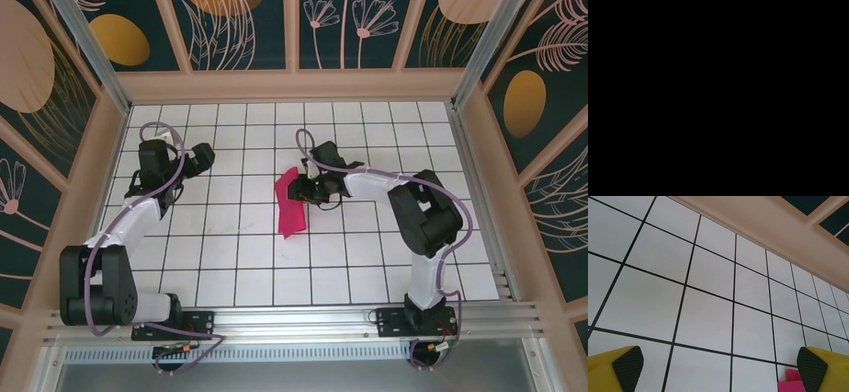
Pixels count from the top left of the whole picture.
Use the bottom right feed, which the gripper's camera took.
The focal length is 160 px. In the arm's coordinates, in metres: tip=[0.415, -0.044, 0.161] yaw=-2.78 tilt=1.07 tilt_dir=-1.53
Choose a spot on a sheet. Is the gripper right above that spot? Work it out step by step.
Sheet: pixel (791, 385)
Going straight down, the gripper lands at: (661, 372)
Error right in the picture ≈ 0.228 m
Error up in the picture ≈ -0.014 m
Picture right, in the arm's axes = (cos(yaw), sin(yaw)) = (cos(-2.78), sin(-2.78)) = (-0.935, -0.354)
Picture up, in the arm's axes = (-sin(yaw), cos(yaw)) = (0.354, -0.935)
Move = error right × picture right + error up × picture up = 0.228 × (-0.935, -0.354) + (-0.014) × (0.354, -0.935) = (-0.218, -0.068) m
Target = tip + move = (0.415, -0.044) + (-0.218, -0.068) = (0.197, -0.112) m
Distance to move = √((-0.218)² + (-0.068)²) = 0.228 m
Lined up (within 0.02 m)? 0.228 ≥ 0.02, so no
